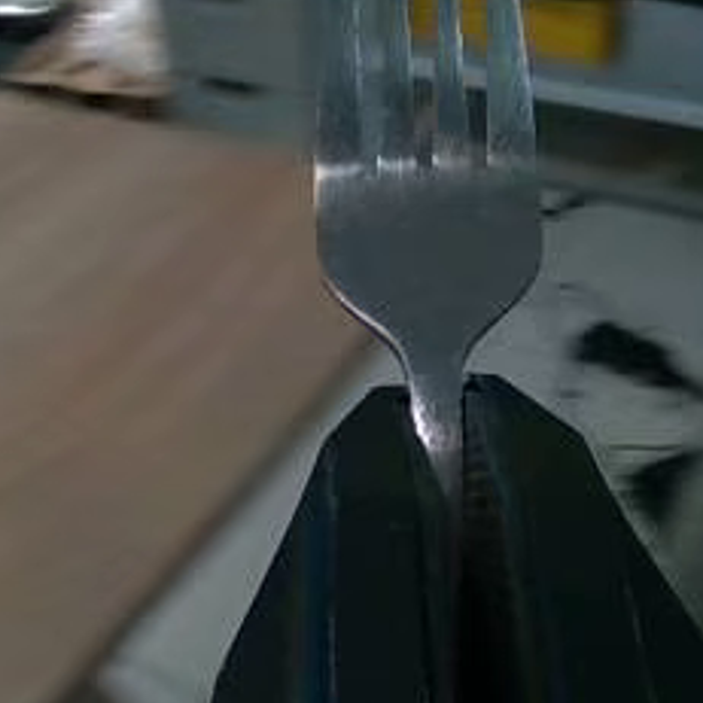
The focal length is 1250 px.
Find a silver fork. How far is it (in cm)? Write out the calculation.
Location: (430, 223)
Endpoints: (318, 189), (530, 175)
Span in the image = sqrt((530 - 318)^2 + (189 - 175)^2) = 212 px
True span: about 2.2 cm
Distance from the camera = focal length * true span / span in the image = 1250 * 2.2 / 212 = 13.0 cm
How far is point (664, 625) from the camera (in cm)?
7.6
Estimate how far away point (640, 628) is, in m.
0.075
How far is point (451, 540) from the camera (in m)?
0.089
